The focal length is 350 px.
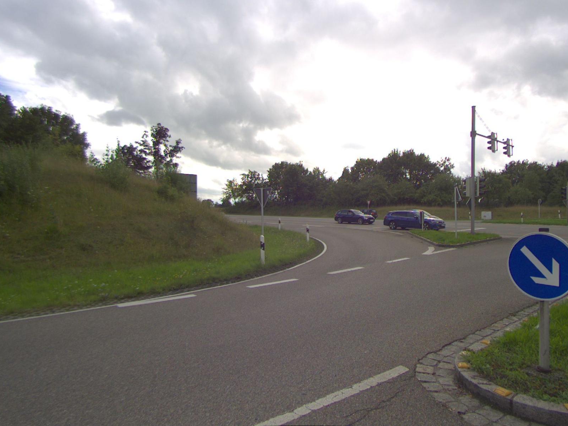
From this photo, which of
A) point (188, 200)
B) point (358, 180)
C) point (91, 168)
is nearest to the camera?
point (91, 168)

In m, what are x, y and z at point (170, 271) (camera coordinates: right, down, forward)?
(-3.18, 1.59, 10.11)

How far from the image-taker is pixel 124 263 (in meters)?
11.4

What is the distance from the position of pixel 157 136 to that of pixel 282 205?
44.5 m

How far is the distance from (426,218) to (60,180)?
2228cm

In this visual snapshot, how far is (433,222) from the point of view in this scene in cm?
2509

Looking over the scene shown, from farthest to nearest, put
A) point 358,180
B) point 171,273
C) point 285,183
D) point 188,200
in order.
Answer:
point 285,183, point 358,180, point 188,200, point 171,273

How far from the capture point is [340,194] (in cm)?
6542

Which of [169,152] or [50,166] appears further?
[169,152]

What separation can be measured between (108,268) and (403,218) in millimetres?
21781

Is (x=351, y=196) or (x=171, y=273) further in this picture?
(x=351, y=196)

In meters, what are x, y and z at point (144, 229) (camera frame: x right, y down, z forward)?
(-5.45, 0.63, 14.14)

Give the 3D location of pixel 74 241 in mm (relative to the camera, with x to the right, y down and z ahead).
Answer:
(-6660, 876, 11627)

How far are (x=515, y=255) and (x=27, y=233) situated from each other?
1266cm

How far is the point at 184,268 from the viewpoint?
425 inches

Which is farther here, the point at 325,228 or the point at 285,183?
the point at 285,183

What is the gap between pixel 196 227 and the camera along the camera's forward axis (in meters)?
16.9

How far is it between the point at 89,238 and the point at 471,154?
20.1 meters

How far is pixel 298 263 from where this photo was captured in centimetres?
1210

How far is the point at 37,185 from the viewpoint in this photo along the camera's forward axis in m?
14.0

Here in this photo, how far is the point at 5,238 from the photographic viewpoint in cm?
1054

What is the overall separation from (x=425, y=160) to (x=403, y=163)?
202 inches

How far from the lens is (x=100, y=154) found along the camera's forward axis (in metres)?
17.1
